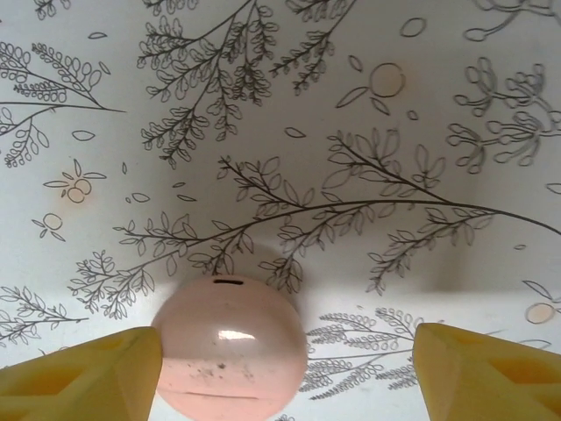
How far off is the charging case at (x=230, y=346) from whoever took this picture in inches? A rough figure will do. Leave out the unit. 4
Distance, the spot at (x=292, y=284) to the spot at (x=499, y=91) in inches? A rough figure will do. Leave out the unit. 3
Estimate the distance between the camera and the spot at (x=292, y=284). (in inches) A rough figure will do. Leave out the unit. 4
Which is farther away in this picture, the spot at (x=382, y=159) or the spot at (x=298, y=402)? spot at (x=298, y=402)
Give the depth of the spot at (x=338, y=96) relative to the camera. (in inches) A rough figure will do. Leave out the unit. 4
What's the distance to the spot at (x=265, y=100) from the camera position in inches? A rough figure will do. Leave out the unit. 4
How far is the spot at (x=298, y=402) located from the charging case at (x=230, y=346) in inches? A rough figure will do. Leave out the unit. 2
Distance of the spot at (x=499, y=91) from the lens in inches? A rough figure will do. Leave out the unit. 4
